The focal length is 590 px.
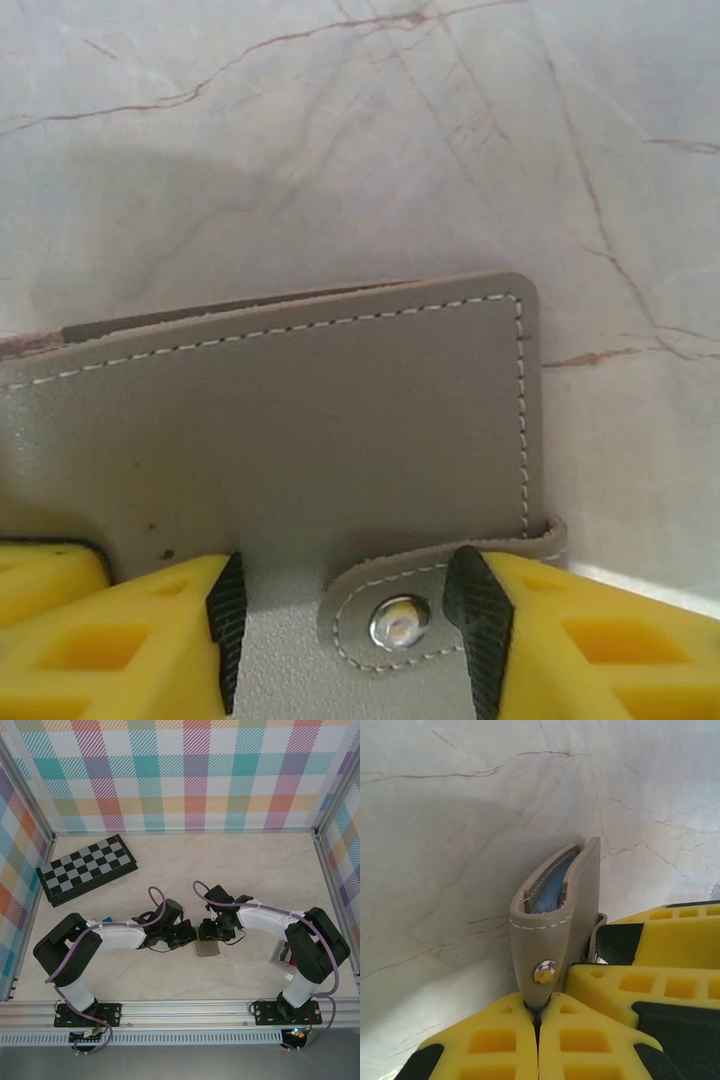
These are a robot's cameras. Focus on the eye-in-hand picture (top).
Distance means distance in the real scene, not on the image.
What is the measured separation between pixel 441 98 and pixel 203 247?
0.046 metres

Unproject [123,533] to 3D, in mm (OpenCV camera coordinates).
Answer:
(-33, 25, 82)

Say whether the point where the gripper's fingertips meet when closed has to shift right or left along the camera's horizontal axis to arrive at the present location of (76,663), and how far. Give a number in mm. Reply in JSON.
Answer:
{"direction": "left", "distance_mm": 32}

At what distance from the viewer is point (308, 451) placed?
83 mm

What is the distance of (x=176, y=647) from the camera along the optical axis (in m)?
0.062

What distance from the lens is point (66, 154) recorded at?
103 mm

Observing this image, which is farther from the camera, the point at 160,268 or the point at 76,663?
the point at 160,268

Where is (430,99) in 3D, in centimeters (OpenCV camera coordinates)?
(1.0, -3.6, 8.3)

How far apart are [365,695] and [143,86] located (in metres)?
0.108

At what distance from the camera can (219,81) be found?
0.297 ft

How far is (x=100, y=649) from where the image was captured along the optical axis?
0.070 metres

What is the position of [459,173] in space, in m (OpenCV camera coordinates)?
(0.014, -0.027, 0.085)

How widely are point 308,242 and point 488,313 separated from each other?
0.105 feet

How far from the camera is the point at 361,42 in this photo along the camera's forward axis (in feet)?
0.271

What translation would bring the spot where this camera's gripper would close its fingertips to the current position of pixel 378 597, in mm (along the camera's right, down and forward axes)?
(4, 1, -2)

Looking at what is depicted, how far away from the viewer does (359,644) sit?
9.3 centimetres

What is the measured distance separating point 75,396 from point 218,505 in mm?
24

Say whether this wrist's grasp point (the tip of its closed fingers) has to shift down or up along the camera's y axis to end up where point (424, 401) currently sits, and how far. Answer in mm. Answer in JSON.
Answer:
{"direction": "up", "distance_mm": 30}

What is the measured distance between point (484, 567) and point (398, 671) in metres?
0.030

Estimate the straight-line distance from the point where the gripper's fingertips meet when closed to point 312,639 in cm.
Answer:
1.1

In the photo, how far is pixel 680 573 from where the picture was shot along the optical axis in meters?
0.095

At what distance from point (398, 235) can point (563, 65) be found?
0.031m

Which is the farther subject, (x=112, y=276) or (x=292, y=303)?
(x=112, y=276)

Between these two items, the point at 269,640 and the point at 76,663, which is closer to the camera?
the point at 76,663

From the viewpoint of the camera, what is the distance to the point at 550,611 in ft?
0.229
